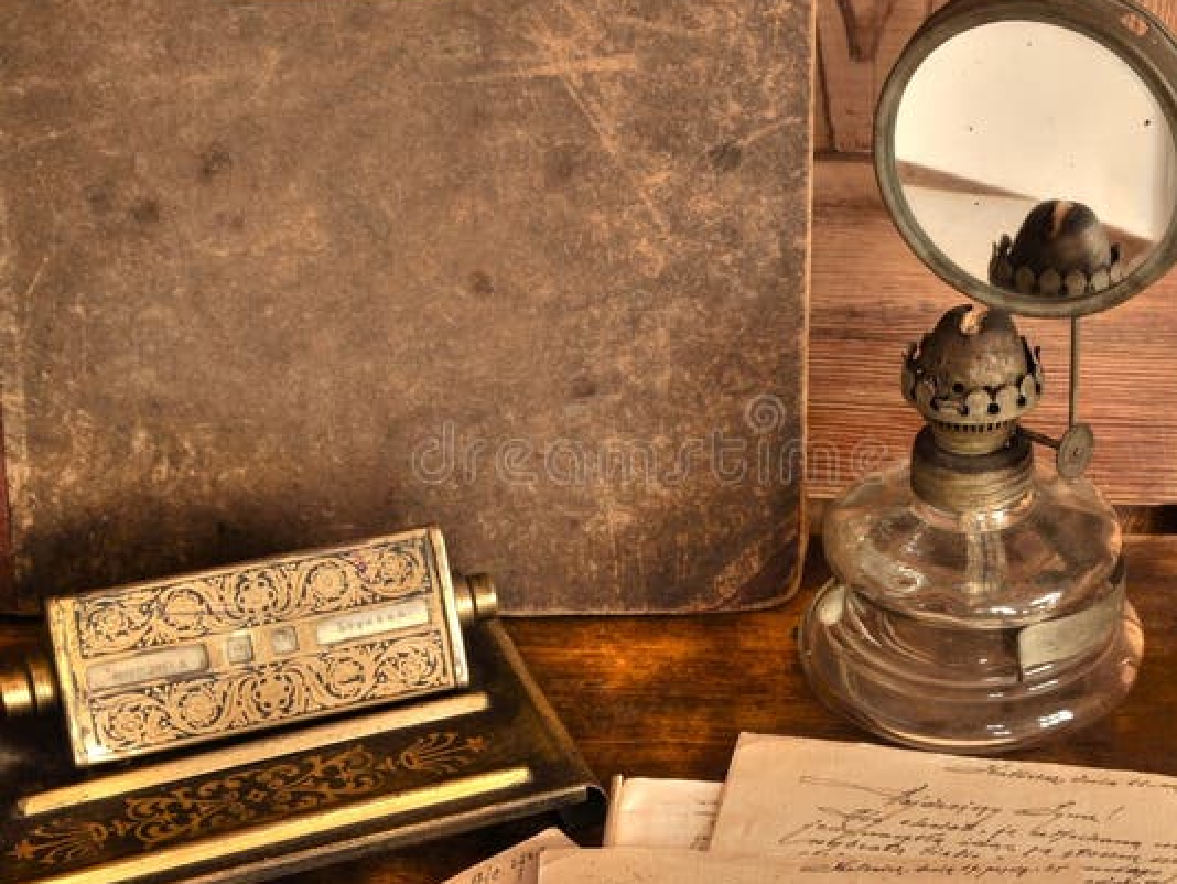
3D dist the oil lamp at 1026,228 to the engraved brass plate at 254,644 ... 0.230 metres
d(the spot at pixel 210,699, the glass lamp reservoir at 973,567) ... 0.207 metres
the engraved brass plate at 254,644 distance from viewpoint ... 0.771 metres
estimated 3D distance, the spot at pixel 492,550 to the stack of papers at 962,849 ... 0.179 metres
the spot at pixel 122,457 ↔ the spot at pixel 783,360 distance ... 0.185 metres
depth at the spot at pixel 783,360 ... 0.829 metres
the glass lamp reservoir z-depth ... 0.808 metres
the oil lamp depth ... 0.791 metres
